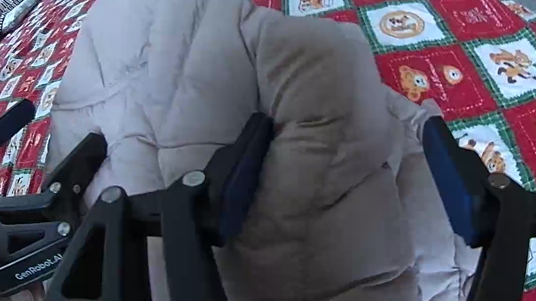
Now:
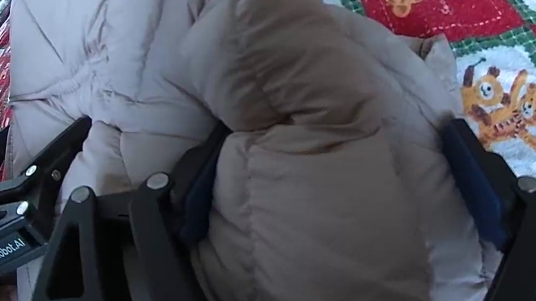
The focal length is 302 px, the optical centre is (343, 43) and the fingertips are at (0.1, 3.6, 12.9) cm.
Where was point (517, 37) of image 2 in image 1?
[491, 118]
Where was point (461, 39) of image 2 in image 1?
[452, 119]
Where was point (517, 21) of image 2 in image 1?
[493, 107]
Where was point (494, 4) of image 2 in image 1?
[478, 93]
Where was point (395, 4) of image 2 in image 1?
[409, 91]
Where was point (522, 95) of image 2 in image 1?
[489, 158]
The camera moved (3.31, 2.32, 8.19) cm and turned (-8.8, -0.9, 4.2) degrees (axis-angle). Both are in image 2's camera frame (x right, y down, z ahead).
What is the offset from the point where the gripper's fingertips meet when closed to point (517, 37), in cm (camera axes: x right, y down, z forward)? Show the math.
Same point in image 1: (491, 118)
Lens distortion: too large to triangulate
Depth by eye ≈ 15.7 cm
Right of the camera ≈ 10.2 cm
Down from the camera ≈ -0.4 cm
From the fingertips = (right, down, depth) - fingertips = (10.2, -0.4, 15.7) - (0.1, 3.6, 12.9) = (10.1, -4.0, 2.8) cm
If I closed now, would that point be between the fingertips? no
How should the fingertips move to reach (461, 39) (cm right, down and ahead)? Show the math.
Same point in image 1: (452, 119)
Lens distortion: too large to triangulate
Depth by eye ≈ 16.3 cm
Right of the camera ≈ 6.7 cm
Down from the camera ≈ -0.3 cm
From the fingertips = (right, down, depth) - fingertips = (6.7, -0.3, 16.3) - (0.1, 3.6, 12.9) = (6.6, -3.9, 3.4) cm
If I closed now, would that point be between the fingertips? no
